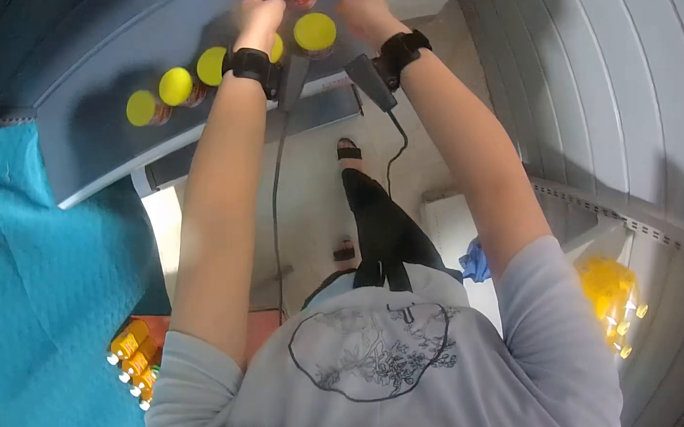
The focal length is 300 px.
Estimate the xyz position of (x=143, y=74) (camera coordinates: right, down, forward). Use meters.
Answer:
(-0.413, -0.296, 0.472)

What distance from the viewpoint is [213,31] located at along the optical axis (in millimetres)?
448

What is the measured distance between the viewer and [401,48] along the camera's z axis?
270 millimetres

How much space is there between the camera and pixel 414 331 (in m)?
0.228

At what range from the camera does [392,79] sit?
0.966 feet

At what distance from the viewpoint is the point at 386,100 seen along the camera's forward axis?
0.311 meters

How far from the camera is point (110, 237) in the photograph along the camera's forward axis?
0.724m

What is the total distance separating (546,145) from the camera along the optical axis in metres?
0.857

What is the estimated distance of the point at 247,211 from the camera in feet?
0.858

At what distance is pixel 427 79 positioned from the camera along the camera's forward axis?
0.267m

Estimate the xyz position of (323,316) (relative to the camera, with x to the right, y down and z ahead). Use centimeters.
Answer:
(-1.7, 10.1, 27.7)
